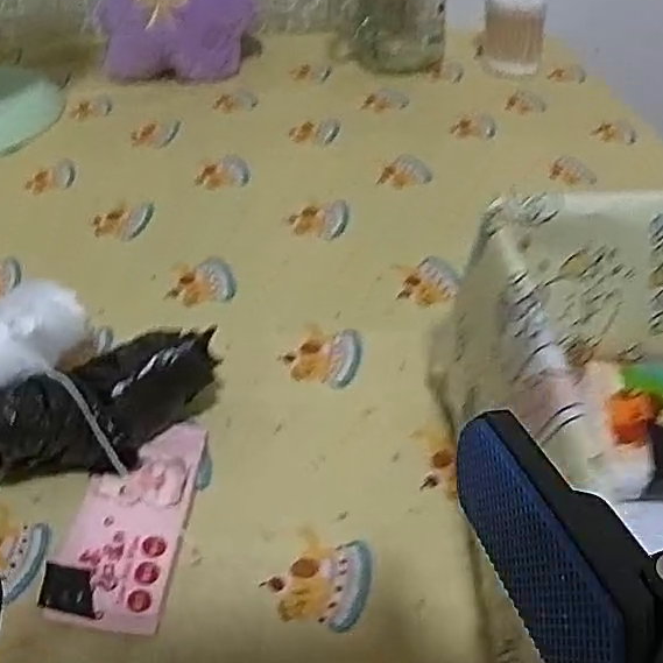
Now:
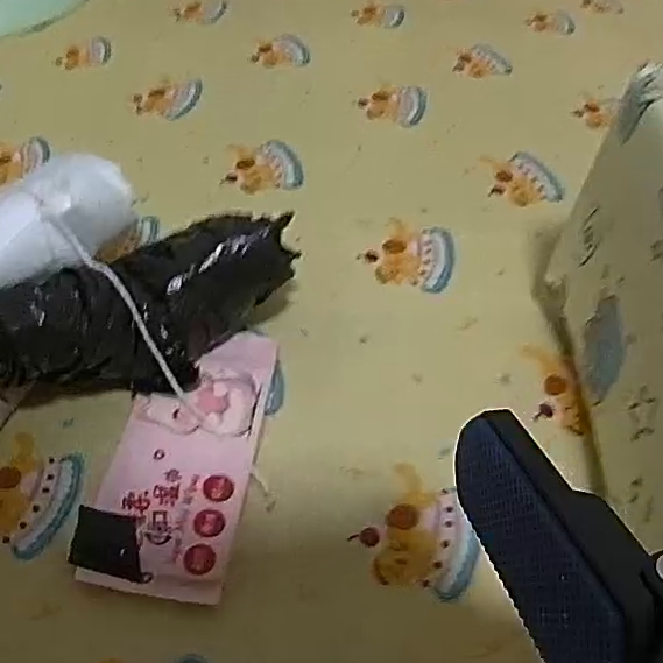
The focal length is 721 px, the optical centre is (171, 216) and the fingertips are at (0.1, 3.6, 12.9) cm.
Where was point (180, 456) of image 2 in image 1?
[125, 522]
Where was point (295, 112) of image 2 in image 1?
[232, 231]
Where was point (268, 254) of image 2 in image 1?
[194, 363]
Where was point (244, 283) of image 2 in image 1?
[175, 386]
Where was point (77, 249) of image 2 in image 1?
[40, 362]
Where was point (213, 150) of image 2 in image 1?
[160, 268]
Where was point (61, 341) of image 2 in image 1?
[29, 434]
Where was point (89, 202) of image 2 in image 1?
[49, 324]
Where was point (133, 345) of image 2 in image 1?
[86, 437]
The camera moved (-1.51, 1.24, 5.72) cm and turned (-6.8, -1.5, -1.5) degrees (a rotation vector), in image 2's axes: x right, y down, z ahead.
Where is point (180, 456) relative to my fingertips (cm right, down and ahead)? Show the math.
Same point in image 1: (125, 522)
Lens distortion: too large to triangulate
Depth ~ 19.5 cm
Right of the camera ~ 0.3 cm
Down from the camera ~ 6.8 cm
Offset = (right, down, depth) - fingertips = (0.3, 6.8, 19.5) - (0.1, 3.6, 12.9) = (0.2, 3.2, 6.6) cm
Would the fingertips close on that exact spot? no
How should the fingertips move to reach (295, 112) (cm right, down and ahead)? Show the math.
Same point in image 1: (232, 231)
Lens distortion: small
With the camera's turn undone = (232, 231) rotated by (6.8, 1.5, 1.5) degrees = (252, 147)
Parallax in x = 252 - 295 = -43 px
Pixels from centre = 252 - 171 = 81 px
Depth = (focal length * move right - pixels from centre * move ahead) / parallax = (721 * (-1.51) - 81 * 5.72) / (-43) = (-1088.71 - 463.32) / (-43) = -1552.03 / (-43) = 36.1 cm
Right of the camera ~ 6.3 cm
Down from the camera ~ -5.3 cm
Offset = (right, down, depth) - fingertips = (6.3, -5.3, 36.1) - (0.1, 3.6, 12.9) = (6.2, -8.9, 23.2) cm
Would the fingertips close on that exact spot? no
